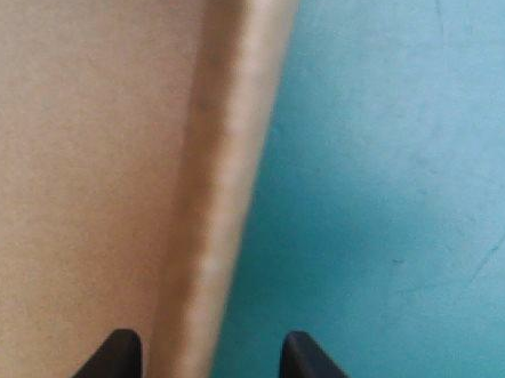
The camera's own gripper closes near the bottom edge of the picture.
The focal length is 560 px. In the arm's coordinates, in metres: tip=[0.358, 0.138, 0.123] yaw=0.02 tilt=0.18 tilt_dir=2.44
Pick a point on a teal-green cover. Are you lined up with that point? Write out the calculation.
Teal-green cover: pixel (407, 238)
Going straight down, the gripper lands at: (227, 307)
Error right in the image ≈ 0.046 m
Error up in the image ≈ 0.022 m
Image right, in the arm's axes = (cos(yaw), sin(yaw)) = (cos(0.02), sin(0.02)) = (1.000, 0.020)
Image up, in the arm's axes = (-sin(yaw), cos(yaw)) = (-0.020, 1.000)
Move = error right × image right + error up × image up = 0.046 × (1.000, 0.020) + 0.022 × (-0.020, 1.000) = (0.046, 0.023) m
Goal = tip + move = (0.358, 0.138) + (0.046, 0.023) = (0.404, 0.161) m
Length of the move = √(0.046² + 0.023²) = 0.051 m
Lined up (within 0.02 m)? 0.051 ≥ 0.02, so no
